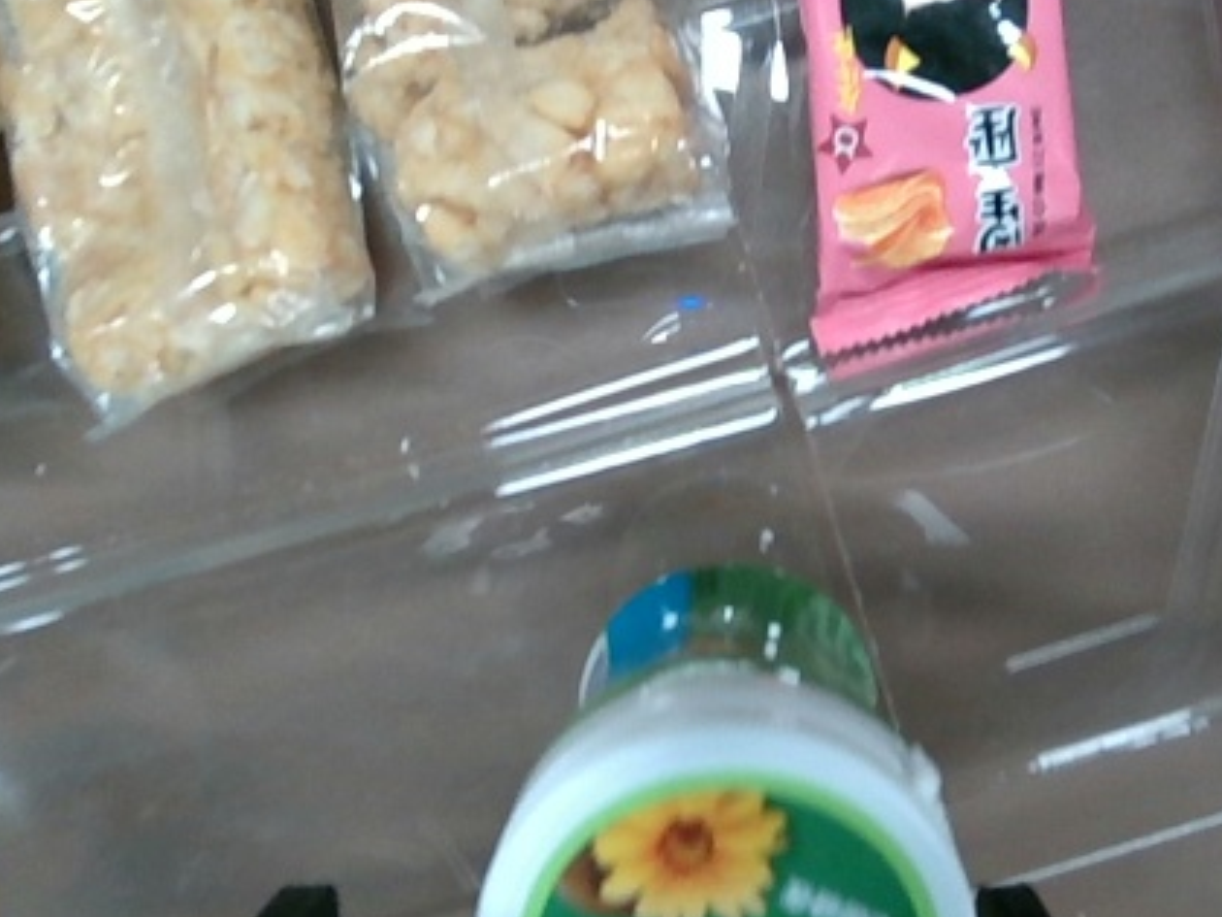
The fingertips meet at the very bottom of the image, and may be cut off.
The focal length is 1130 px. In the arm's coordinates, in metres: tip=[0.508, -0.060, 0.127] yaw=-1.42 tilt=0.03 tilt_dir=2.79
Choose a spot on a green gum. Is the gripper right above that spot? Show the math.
Green gum: at (731, 912)
Going straight down, the gripper lands at: (667, 899)
Error right in the picture ≈ 0.010 m
Error up in the picture ≈ 0.016 m
Picture right, in the arm's axes = (cos(yaw), sin(yaw)) = (cos(-1.42), sin(-1.42)) = (0.150, -0.989)
Picture up, in the arm's axes = (-sin(yaw), cos(yaw)) = (0.989, 0.150)
Move = error right * picture right + error up * picture up = 0.010 * (0.150, -0.989) + 0.016 * (0.989, 0.150) = (0.017, -0.007) m
New position = tip + move = (0.508, -0.060) + (0.017, -0.007) = (0.525, -0.067) m
Distance to move = sqrt(0.017^2 + (-0.007)^2) = 0.018 m
Lined up (within 0.02 m)? 0.018 < 0.02, so yes
